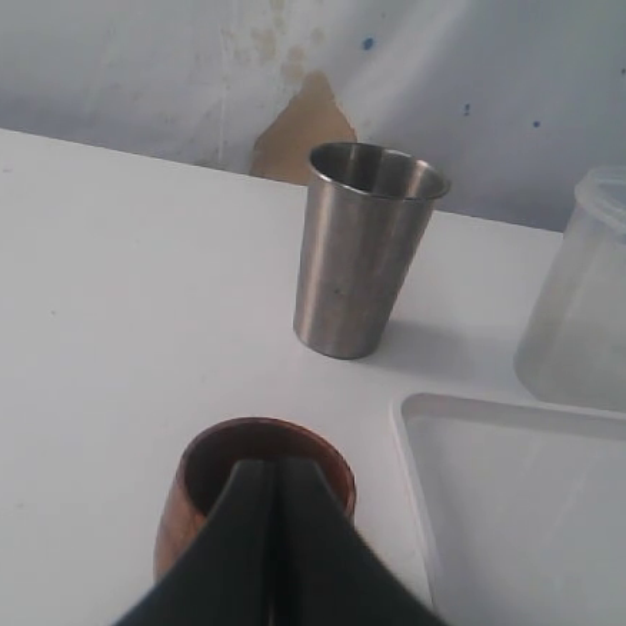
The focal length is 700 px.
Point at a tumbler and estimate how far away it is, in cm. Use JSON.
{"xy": [363, 250], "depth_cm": 41.8}
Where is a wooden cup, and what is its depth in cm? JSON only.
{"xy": [209, 450], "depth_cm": 28.0}
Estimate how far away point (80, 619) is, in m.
0.286
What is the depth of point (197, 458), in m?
0.274
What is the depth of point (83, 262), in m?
0.532
